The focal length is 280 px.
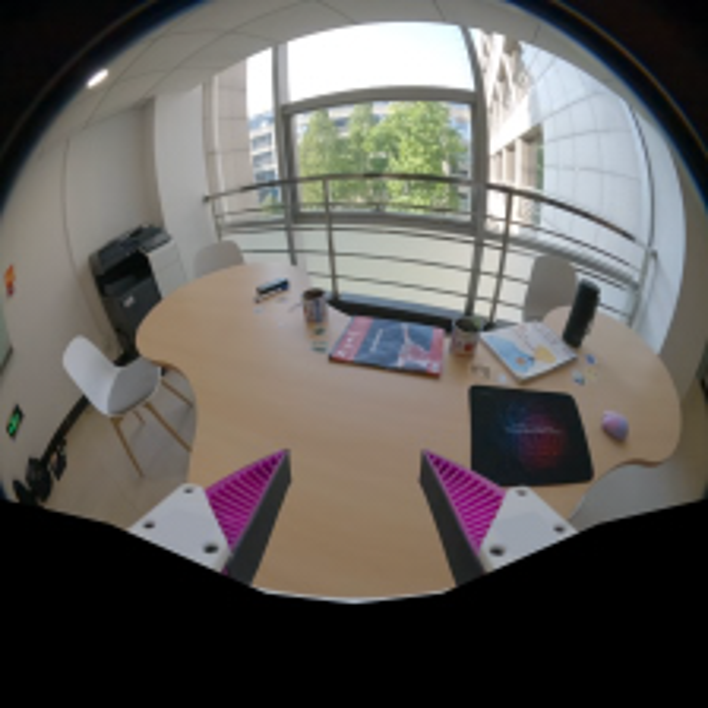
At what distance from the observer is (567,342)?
0.69m

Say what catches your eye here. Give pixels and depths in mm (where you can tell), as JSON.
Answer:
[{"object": "round wooden counter", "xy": [317, 412], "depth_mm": 562}, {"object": "mouse", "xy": [617, 425]}]

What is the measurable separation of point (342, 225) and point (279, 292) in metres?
1.23

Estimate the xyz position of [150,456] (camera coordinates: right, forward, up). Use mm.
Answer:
(-1265, 1261, -642)

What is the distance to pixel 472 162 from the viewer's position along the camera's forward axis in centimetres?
136.3

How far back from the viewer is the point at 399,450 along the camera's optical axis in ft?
1.58

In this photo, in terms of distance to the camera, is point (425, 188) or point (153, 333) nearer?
point (153, 333)

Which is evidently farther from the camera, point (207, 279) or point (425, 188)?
point (425, 188)

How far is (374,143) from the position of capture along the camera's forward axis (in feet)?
4.92

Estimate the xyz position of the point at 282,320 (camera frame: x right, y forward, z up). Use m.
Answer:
(-0.228, 0.862, 0.103)

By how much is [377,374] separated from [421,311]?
150.6cm

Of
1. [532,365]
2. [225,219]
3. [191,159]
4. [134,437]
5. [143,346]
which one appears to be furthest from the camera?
[225,219]

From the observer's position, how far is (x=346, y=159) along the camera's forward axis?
1.64 m

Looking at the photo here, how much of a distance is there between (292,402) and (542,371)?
625 mm

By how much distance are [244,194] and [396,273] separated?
1.60m

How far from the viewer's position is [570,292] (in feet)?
3.89

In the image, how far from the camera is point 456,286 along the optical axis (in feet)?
6.32

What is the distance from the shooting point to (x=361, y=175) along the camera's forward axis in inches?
64.96
